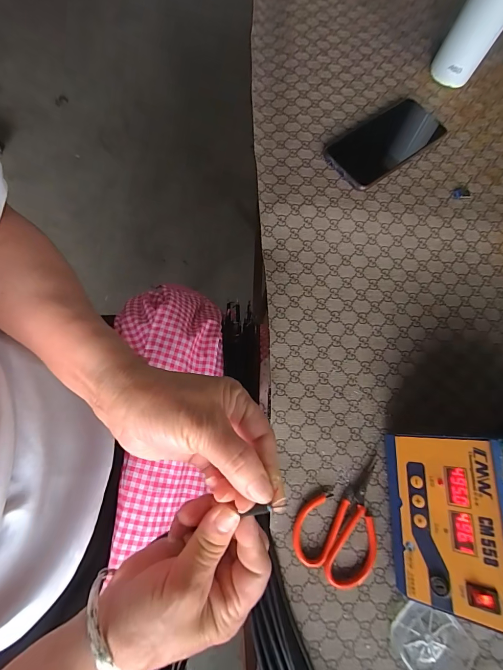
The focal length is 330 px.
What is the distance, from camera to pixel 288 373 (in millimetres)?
349

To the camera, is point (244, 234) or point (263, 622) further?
point (244, 234)

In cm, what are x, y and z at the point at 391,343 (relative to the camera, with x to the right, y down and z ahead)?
(15.4, 1.0, 36.4)

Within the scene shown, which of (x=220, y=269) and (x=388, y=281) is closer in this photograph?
(x=388, y=281)

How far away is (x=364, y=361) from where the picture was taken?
0.36m

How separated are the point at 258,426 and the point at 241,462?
0.03 m

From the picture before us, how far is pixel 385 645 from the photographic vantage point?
0.955 ft

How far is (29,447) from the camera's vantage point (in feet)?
0.78

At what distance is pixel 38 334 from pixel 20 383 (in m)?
0.06

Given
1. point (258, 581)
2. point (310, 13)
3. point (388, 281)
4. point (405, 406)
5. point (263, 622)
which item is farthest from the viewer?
point (310, 13)

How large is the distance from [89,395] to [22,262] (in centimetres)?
10.1

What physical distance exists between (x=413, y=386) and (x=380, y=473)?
96mm

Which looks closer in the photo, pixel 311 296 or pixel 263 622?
pixel 263 622

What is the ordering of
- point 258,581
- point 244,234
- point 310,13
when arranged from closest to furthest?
point 258,581 → point 310,13 → point 244,234

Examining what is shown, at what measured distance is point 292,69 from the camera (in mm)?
430

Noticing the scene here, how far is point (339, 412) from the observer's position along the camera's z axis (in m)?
0.34

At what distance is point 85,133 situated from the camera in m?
1.11

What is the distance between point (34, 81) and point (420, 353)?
1.53m

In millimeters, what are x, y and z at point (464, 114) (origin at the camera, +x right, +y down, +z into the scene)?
(284, -295, 442)

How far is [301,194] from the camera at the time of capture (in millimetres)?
384

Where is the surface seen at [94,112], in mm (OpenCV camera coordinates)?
(-520, -739, 1098)

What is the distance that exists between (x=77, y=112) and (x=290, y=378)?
1.24 metres

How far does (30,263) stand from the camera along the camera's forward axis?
22.2 centimetres
